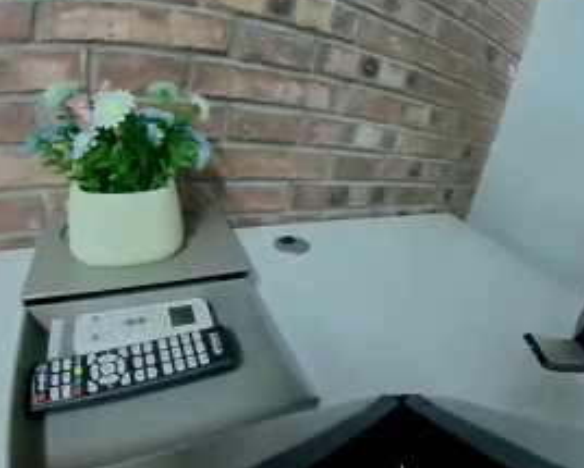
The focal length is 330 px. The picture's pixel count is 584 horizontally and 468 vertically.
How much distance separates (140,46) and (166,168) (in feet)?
0.600

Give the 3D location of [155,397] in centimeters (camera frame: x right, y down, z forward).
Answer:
(-12.2, 13.6, 27.2)

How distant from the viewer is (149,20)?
1.231 ft

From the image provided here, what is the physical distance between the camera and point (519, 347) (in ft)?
1.178

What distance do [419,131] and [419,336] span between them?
17.18 inches

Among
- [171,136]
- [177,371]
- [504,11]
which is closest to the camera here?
[177,371]

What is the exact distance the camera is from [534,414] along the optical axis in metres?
0.264

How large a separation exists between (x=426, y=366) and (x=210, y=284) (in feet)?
0.842

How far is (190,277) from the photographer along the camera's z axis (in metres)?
0.361

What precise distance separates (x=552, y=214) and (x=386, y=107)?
18.55 inches

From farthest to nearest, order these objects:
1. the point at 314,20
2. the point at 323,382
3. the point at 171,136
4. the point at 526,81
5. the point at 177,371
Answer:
the point at 526,81 → the point at 314,20 → the point at 171,136 → the point at 323,382 → the point at 177,371

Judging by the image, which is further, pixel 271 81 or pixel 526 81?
pixel 526 81

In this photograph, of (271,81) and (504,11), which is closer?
(271,81)

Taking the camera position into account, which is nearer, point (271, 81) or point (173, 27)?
point (173, 27)

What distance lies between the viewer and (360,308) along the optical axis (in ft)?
1.374

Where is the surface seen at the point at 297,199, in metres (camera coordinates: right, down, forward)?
(0.008, -0.062, 0.591)

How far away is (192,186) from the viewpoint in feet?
1.659

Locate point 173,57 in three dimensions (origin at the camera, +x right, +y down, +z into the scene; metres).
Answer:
(-0.162, -0.223, 0.409)

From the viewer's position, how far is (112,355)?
0.931 ft

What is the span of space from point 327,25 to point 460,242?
1.631 feet

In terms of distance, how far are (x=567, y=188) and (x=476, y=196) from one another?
262 mm

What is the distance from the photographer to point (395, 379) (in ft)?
1.033

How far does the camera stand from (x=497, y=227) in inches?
29.43
